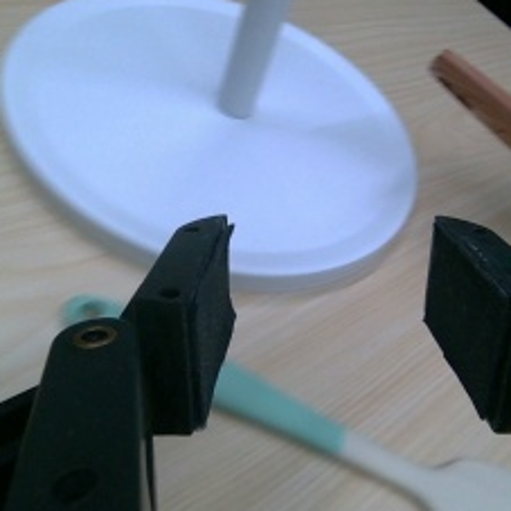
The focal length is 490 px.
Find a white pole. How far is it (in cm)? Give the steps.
Position in the image: (237, 82)
Endpoints: (234, 41), (270, 54)
Size in the image = √((270 - 234)² + (54 - 41)²) = 38 px
Actual size ≈ 1.7 cm
Depth = focal length × actual size / size in the image = 490 × 1.7 / 38 = 21.9 cm
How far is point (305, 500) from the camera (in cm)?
16.1
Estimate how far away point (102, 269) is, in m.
0.184
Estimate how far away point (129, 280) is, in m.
0.185
